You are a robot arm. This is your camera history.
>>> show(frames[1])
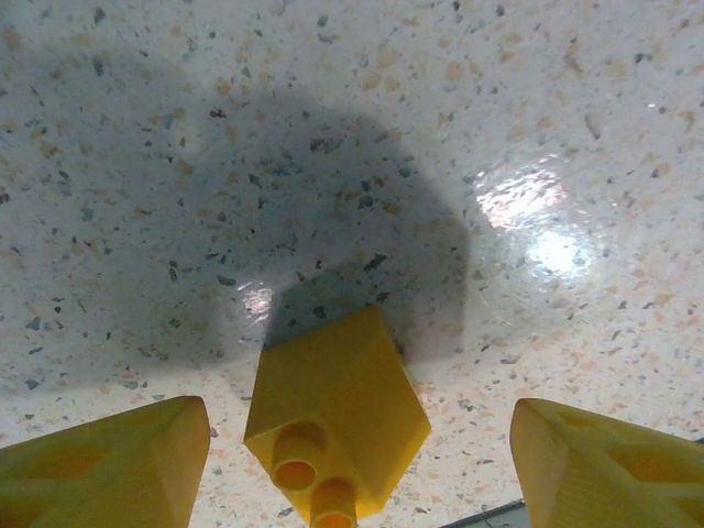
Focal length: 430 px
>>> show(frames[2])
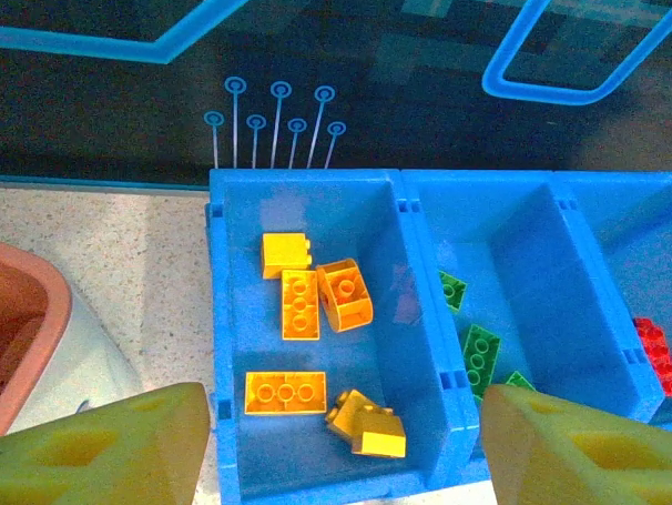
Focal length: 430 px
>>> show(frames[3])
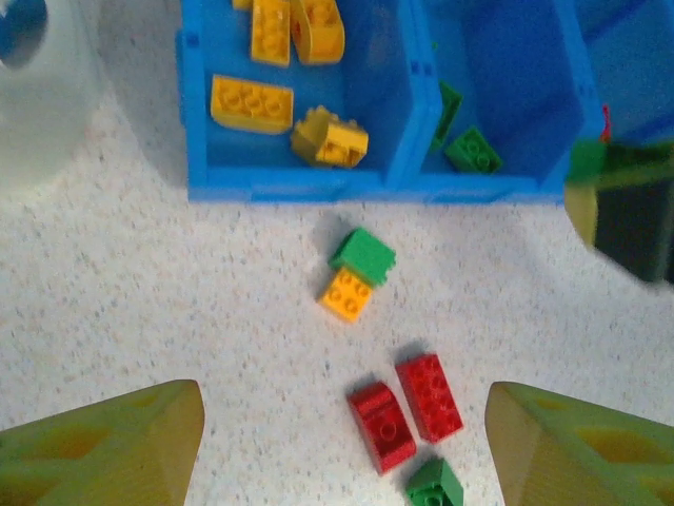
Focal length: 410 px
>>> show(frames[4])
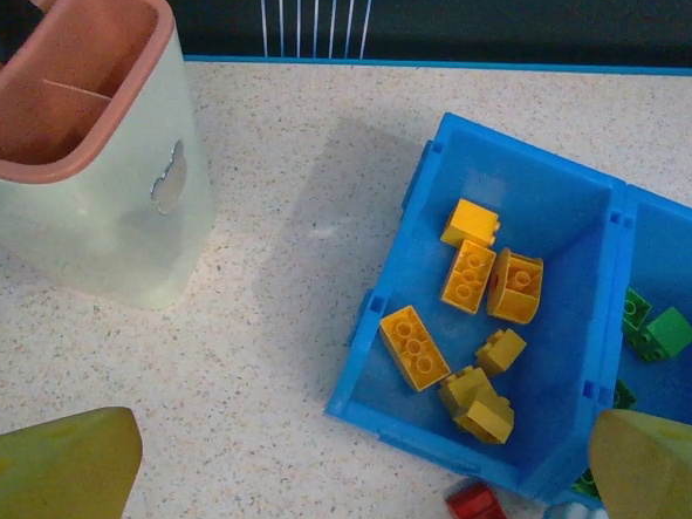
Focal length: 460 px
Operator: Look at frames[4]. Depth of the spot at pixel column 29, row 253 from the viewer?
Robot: Approximately 29.9 cm
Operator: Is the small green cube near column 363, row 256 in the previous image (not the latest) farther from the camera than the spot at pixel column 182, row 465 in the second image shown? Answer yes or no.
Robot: Yes
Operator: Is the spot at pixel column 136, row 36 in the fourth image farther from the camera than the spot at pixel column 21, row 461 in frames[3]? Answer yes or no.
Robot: Yes
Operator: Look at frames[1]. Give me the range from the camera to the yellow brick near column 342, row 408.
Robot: Approximately 8.3 cm
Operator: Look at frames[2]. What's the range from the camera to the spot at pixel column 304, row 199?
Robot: Approximately 35.5 cm
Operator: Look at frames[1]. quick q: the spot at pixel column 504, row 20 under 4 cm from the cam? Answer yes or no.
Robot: No
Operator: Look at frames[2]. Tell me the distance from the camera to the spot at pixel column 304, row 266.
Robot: Approximately 39.0 cm
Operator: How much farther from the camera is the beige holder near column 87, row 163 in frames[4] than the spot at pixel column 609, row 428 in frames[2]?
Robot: 14.0 cm
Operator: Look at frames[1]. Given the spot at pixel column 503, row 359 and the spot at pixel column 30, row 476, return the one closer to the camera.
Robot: The spot at pixel column 30, row 476
